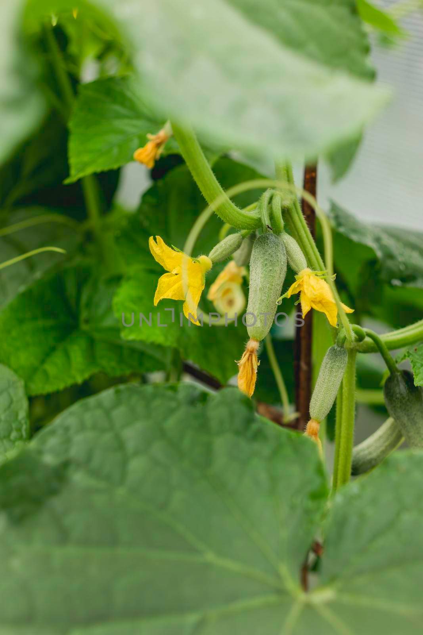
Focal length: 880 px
Can you tell how far the yellow cucumber flower at (180, 277) is from the camera? Roughly is fine. 16 in
the large green leaf at (108, 126) or the hairy stem at (345, 427) nearer to camera the hairy stem
Which sits further from the lens, the green leaf at (176, 326) or the young cucumber fruit at (264, 283)? the green leaf
